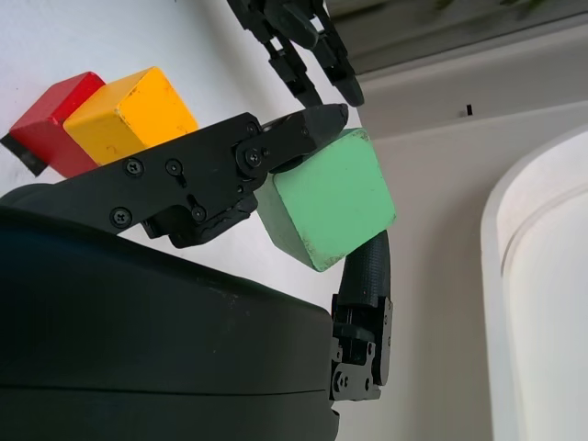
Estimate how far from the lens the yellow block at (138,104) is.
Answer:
around 20.3 cm
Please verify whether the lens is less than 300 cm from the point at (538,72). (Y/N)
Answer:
Y
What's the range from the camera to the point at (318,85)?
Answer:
around 67.4 cm
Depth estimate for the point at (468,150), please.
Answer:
around 103.3 cm
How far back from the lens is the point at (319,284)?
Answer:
around 62.4 cm
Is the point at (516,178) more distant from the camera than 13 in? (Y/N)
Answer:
Y
